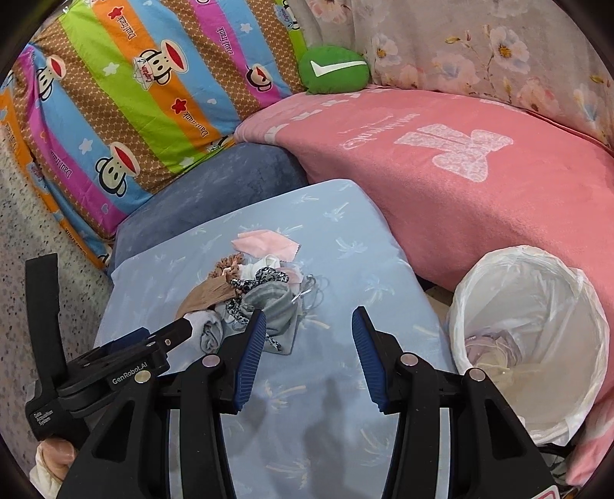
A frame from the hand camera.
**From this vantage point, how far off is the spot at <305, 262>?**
34.6 cm

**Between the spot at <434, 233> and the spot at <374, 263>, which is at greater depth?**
the spot at <434, 233>

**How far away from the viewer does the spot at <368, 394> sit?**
20.2 cm

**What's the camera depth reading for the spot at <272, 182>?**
75.3 cm

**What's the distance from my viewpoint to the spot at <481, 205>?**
27.9 cm

